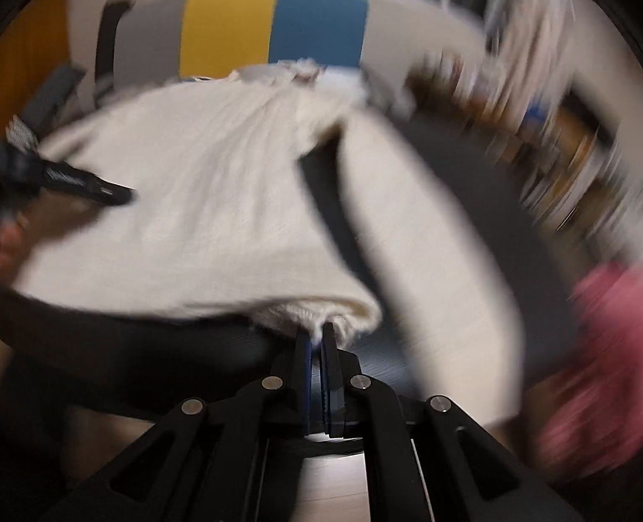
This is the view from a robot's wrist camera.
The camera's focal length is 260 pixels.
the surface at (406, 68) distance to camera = 1045 mm
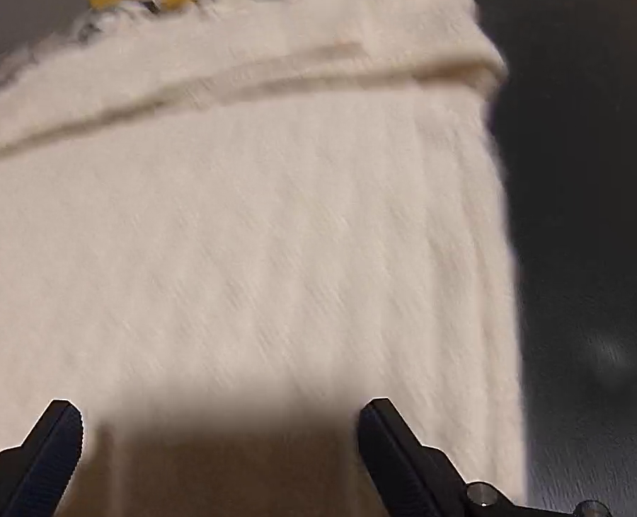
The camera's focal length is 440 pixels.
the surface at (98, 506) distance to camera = 109 mm
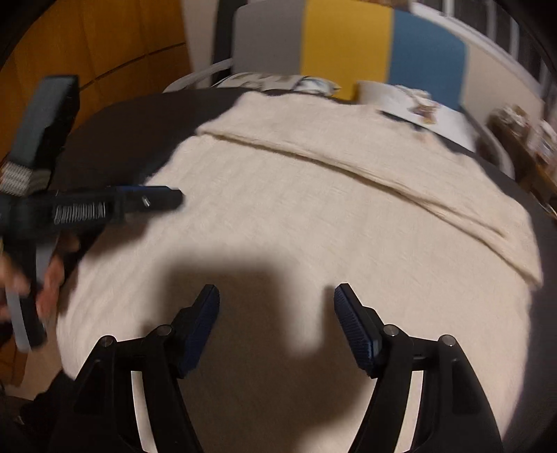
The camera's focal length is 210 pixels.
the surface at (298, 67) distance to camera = 733 mm
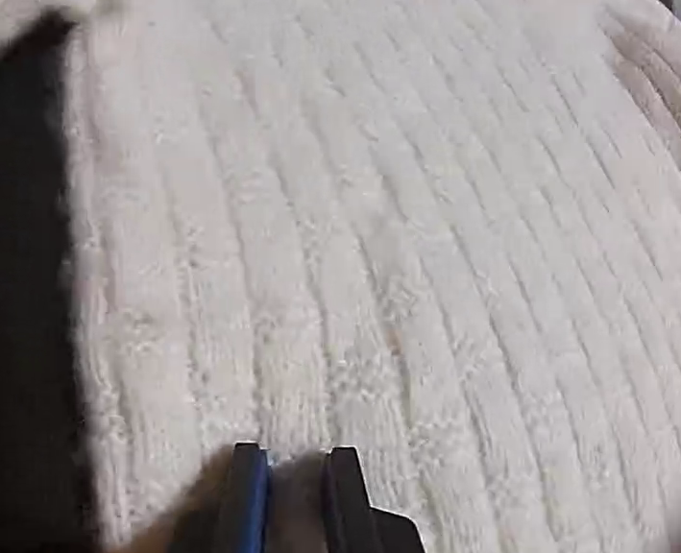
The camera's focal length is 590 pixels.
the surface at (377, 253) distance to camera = 143 mm
